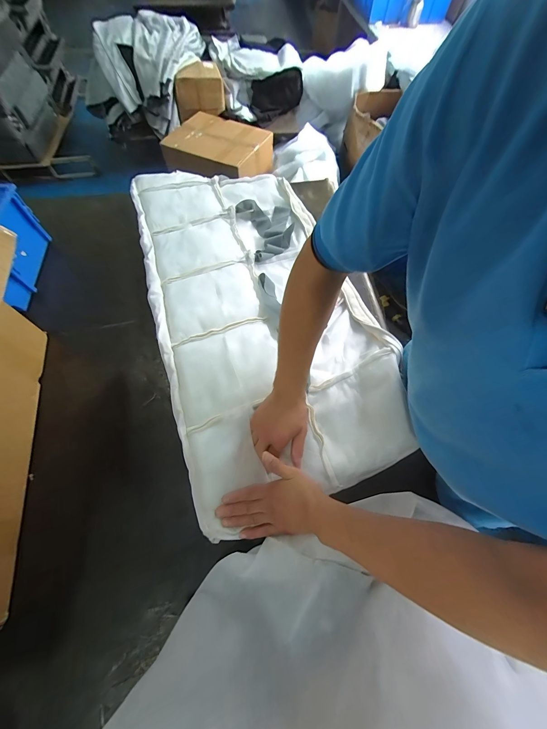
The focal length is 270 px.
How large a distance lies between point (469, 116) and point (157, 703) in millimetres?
585

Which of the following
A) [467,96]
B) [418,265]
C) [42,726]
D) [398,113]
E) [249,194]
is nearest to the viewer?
[467,96]

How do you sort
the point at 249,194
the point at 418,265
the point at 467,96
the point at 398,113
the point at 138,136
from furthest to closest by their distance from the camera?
the point at 138,136, the point at 249,194, the point at 418,265, the point at 398,113, the point at 467,96

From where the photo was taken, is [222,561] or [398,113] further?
[222,561]

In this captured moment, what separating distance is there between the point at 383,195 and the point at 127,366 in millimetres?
555

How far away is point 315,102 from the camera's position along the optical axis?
1.953 meters

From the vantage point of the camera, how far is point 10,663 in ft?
1.187

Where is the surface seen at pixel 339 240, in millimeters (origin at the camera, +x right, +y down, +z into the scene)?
(72, -134, 292)

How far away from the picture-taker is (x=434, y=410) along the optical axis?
1.077ft

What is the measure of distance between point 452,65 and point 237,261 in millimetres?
541

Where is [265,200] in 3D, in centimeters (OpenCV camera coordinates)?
(-2.5, -48.0, 79.0)

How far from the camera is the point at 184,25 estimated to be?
1666 mm

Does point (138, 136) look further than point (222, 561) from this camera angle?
Yes

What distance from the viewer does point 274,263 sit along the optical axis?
0.704 metres

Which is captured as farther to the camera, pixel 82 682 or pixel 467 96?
pixel 82 682

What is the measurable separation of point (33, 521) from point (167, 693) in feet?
1.094

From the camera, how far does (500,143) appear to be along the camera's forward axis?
0.555ft

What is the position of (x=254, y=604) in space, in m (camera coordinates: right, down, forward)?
(-0.027, 0.348, 0.391)

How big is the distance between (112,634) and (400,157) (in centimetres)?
67.6

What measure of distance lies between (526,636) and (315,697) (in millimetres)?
247

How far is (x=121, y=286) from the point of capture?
2.216 feet

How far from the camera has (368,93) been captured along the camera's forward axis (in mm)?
1825

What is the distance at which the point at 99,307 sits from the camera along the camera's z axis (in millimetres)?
650
